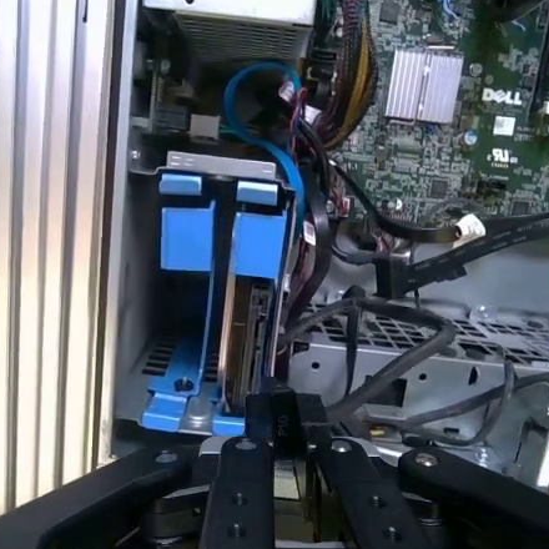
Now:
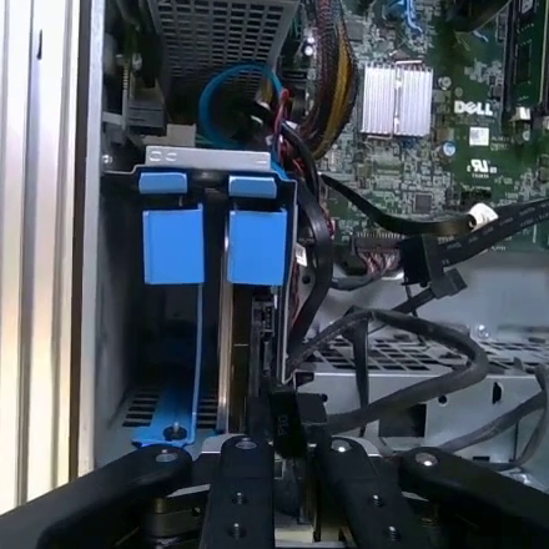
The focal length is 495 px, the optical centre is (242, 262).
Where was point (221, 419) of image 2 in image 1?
[220, 379]
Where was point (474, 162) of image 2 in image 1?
[495, 152]
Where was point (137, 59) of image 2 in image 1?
[166, 64]
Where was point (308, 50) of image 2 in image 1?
[339, 32]
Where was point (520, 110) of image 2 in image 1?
[548, 104]
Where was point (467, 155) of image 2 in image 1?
[489, 144]
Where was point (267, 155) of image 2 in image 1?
[273, 164]
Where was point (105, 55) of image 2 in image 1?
[135, 65]
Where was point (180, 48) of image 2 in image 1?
[207, 47]
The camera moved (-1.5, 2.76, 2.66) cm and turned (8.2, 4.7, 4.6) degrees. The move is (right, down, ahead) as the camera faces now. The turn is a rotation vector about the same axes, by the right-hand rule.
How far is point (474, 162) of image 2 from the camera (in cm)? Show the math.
Match in image 1: (495, 152)
Lens distortion: small
Corrected for the turn = (495, 152) rotated by (-8.2, -4.7, -4.6) degrees = (434, 210)
Disparity in y = 210 − 162 = 48 px
Pixels from centre = 210 − 262 = -52 px
Depth = (focal length × move down − pixels from centre × move ahead) ÷ disparity = (495 × 2.76 − (-52) × 2.66) ÷ 48 = (1366.2 − (-138.32)) ÷ 48 = 1504.52 ÷ 48 = 31.3 cm
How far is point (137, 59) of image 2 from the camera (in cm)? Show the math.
Match in image 1: (166, 64)
Lens distortion: small
Corrected for the turn = (166, 64) rotated by (-8.2, -4.7, -4.6) degrees = (116, 148)
Disparity in y = 148 − 59 = 89 px
Pixels from centre = 148 − 262 = -114 px
Depth = (focal length × move down − pixels from centre × move ahead) ÷ disparity = (495 × 2.76 − (-114) × 2.66) ÷ 89 = (1366.2 − (-303.24)) ÷ 89 = 1669.44 ÷ 89 = 18.8 cm
